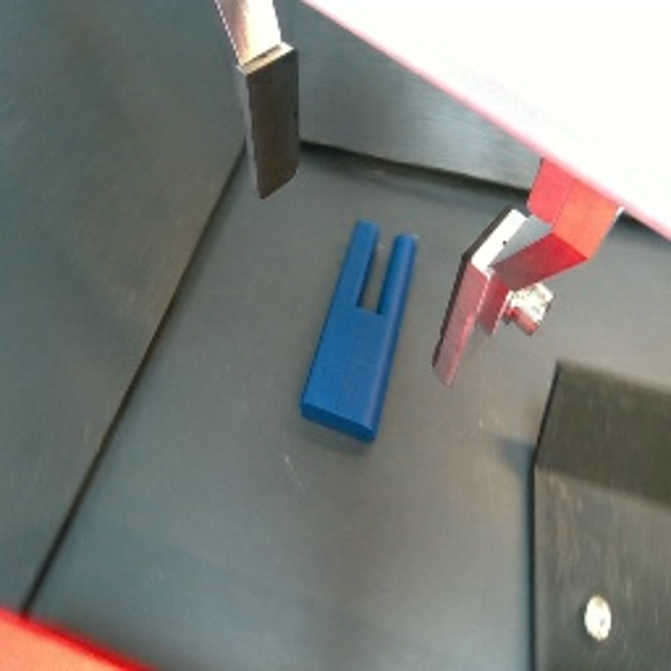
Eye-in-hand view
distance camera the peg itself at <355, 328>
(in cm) 22.0 centimeters
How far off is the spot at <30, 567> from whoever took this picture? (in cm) 17.3 centimeters
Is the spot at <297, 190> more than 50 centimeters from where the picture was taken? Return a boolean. false
